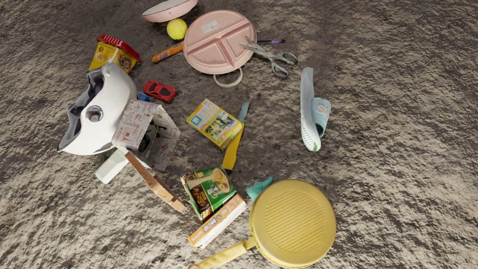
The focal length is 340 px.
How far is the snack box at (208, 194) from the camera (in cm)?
82.6
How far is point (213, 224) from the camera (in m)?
0.794
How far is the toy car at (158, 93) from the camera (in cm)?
101.8
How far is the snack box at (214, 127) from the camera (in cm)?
93.0
